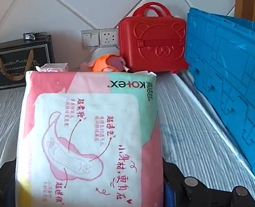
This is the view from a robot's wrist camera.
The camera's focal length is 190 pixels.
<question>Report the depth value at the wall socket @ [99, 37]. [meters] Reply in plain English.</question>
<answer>From the viewpoint of this photo, the wall socket @ [99, 37] is 0.786 meters away.</answer>
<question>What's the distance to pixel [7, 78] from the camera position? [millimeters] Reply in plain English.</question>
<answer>The camera is separated from pixel [7, 78] by 647 millimeters.</answer>
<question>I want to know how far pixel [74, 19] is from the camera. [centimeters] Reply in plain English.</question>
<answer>Pixel [74, 19] sits 71.6 centimeters from the camera.</answer>
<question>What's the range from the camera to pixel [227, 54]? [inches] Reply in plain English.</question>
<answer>Pixel [227, 54] is at a depth of 17.1 inches.</answer>
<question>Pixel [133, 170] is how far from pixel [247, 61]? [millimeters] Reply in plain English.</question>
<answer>The vector from pixel [247, 61] to pixel [133, 170] has a length of 413 millimeters.</answer>
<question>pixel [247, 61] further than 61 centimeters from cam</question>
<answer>no</answer>
